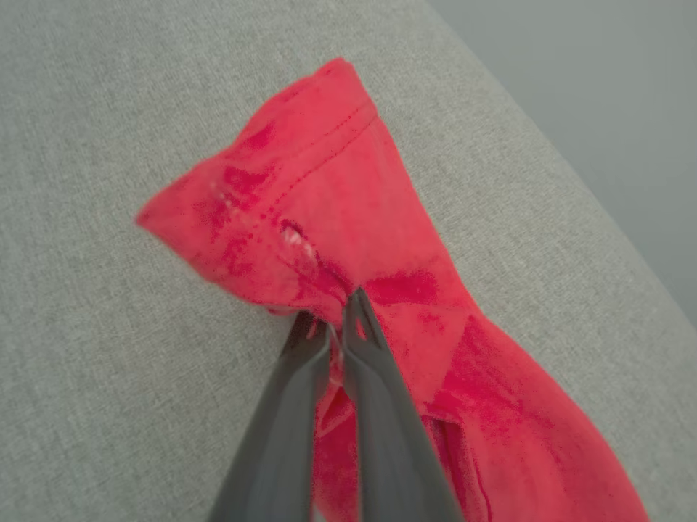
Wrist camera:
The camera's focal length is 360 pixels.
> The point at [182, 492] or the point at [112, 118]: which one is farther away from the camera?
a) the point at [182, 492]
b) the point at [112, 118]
b) the point at [112, 118]
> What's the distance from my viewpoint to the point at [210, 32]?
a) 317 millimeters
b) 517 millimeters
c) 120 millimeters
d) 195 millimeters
d) 195 millimeters
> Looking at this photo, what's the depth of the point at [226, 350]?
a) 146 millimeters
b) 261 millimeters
a) 146 millimeters
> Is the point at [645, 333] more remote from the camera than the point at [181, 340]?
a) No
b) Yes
b) Yes
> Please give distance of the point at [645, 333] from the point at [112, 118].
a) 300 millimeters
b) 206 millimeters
a) 300 millimeters
